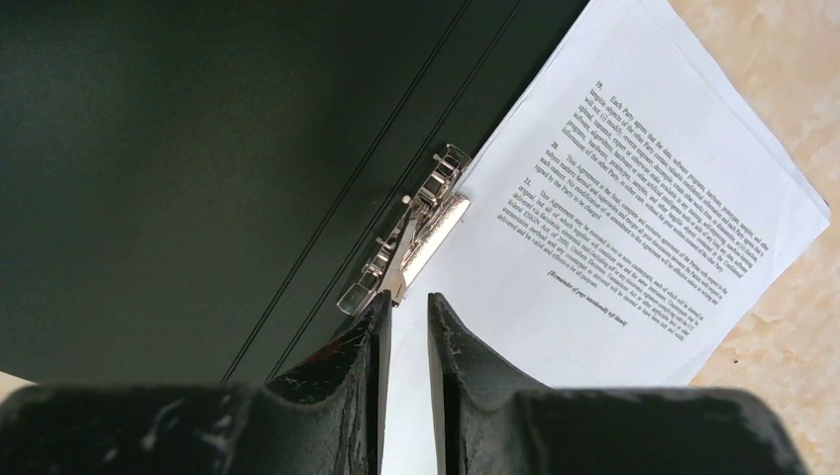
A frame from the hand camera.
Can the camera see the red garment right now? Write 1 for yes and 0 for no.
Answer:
0
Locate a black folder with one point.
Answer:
column 198, row 148
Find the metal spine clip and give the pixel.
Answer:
column 411, row 234
